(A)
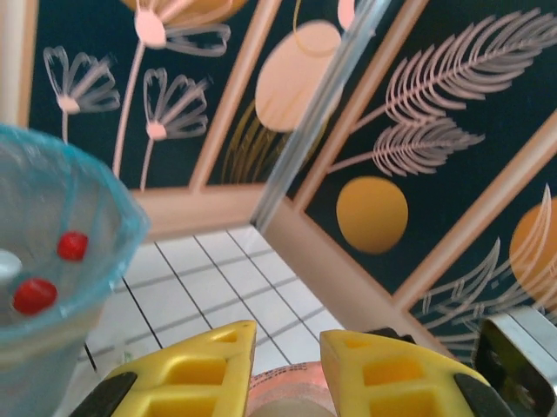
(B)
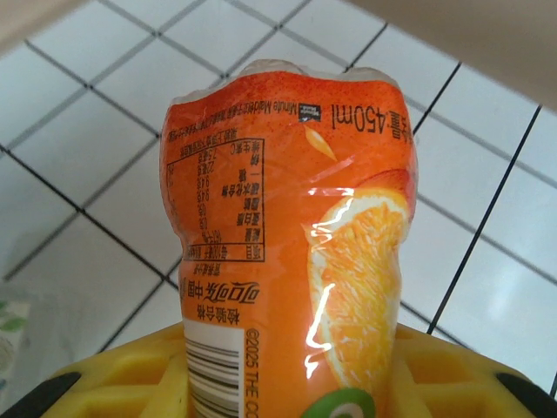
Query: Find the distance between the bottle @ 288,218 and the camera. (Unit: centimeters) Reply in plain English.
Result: It's about 5.7 centimeters away.
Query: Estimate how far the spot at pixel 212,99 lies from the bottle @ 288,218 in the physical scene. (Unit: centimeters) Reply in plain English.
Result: Estimated: 2.9 centimeters.
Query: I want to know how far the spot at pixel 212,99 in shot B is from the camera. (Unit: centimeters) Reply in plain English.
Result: Approximately 6.7 centimeters.
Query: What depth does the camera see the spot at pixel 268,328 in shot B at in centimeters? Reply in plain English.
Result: That's 5.5 centimeters.
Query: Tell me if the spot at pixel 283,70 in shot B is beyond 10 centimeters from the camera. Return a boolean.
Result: false
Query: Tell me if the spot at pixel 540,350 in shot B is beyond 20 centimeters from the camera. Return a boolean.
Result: true
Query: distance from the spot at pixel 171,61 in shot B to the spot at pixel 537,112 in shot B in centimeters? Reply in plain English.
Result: Just about 41.2 centimeters.
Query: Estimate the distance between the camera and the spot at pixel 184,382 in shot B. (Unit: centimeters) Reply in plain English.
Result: It's about 6.2 centimeters away.
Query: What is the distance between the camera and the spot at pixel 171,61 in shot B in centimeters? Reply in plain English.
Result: Roughly 37.6 centimeters from the viewpoint.
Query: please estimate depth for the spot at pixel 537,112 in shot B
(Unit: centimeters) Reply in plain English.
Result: Looks like 38.3 centimeters.
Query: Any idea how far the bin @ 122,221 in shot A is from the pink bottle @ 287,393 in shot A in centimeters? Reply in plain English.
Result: Around 27.6 centimeters, point to point.
